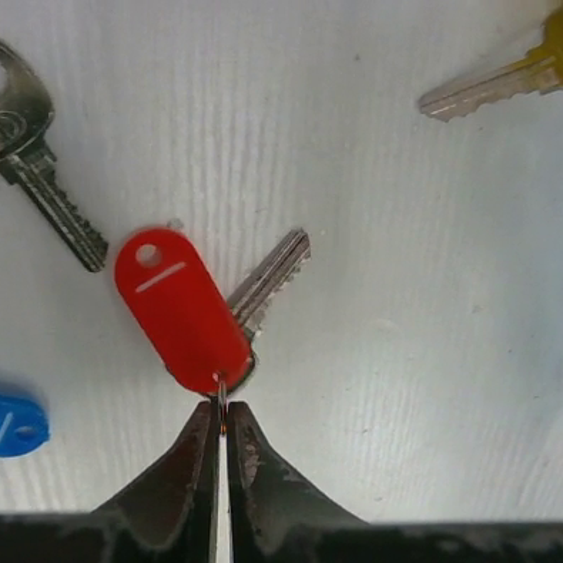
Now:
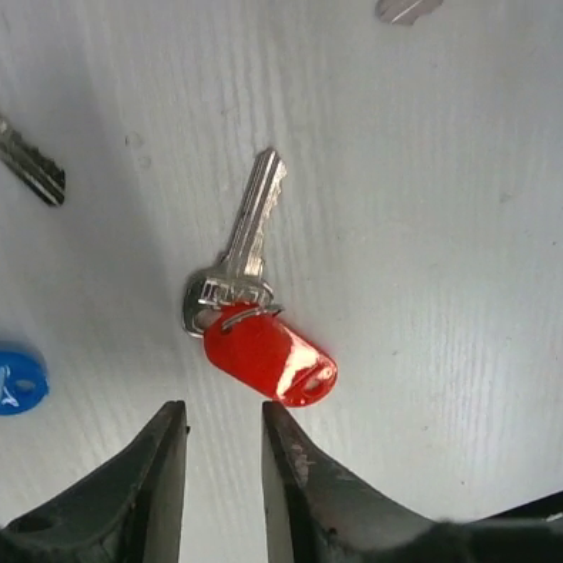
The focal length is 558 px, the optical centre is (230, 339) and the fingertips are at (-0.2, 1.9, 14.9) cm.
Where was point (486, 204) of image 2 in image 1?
[461, 313]
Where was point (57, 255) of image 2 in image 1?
[83, 315]
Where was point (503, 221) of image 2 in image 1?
[472, 328]
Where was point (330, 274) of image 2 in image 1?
[322, 357]
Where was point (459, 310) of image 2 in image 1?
[424, 399]
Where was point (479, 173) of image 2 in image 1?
[459, 287]
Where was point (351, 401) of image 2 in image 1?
[321, 469]
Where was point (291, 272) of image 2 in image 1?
[289, 353]
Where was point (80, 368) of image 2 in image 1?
[82, 418]
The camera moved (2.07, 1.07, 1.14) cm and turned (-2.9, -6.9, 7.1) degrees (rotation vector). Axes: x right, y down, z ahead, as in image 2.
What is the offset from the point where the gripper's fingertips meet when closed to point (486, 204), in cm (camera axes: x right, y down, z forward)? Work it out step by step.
Same point in image 1: (461, 313)
Lens distortion: small
With the camera's turn undone = (461, 313) rotated by (2.9, 6.9, -7.1) degrees = (538, 248)
Shift in x = 538 - 486 = 52 px
Pixels from centre = 538 - 230 = 308 px
Depth = (focal length * move right - pixels from centre * move ahead) / shift = (558 * 2.07 - 308 * 1.14) / 52 = (1155.06 - 351.12) / 52 = 803.94 / 52 = 15.5 cm
Right of the camera = (x - centre x) * depth / focal length = (486 - 230) * 15.5 / 558 = 7.1 cm
Down from the camera = (y - centre y) * depth / focal length = (204 - 339) * 15.5 / 558 = -3.8 cm
Offset = (right, down, depth) - fingertips = (7.1, -3.8, 15.5) - (-0.2, 1.9, 14.9) = (7.3, -5.7, 0.6) cm
Is that point where the fingertips would close? no
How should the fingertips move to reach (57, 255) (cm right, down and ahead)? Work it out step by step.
Same point in image 1: (83, 315)
Lens distortion: small
With the camera's turn undone = (83, 315) rotated by (2.9, 6.9, -7.1) degrees = (149, 301)
Shift in x = 149 - 57 = 92 px
Pixels from centre = 149 - 230 = -81 px
Depth = (focal length * move right - pixels from centre * move ahead) / shift = (558 * 2.07 - (-81) * 1.14) / 92 = (1155.06 - (-92.34)) / 92 = 1247.4 / 92 = 13.6 cm
Right of the camera = (x - centre x) * depth / focal length = (57 - 230) * 13.6 / 558 = -4.2 cm
Down from the camera = (y - centre y) * depth / focal length = (255 - 339) * 13.6 / 558 = -2.0 cm
Offset = (right, down, depth) - fingertips = (-4.2, -2.0, 13.6) - (-0.2, 1.9, 14.9) = (-4.0, -3.9, -1.3) cm
Is that point where the fingertips would close? no
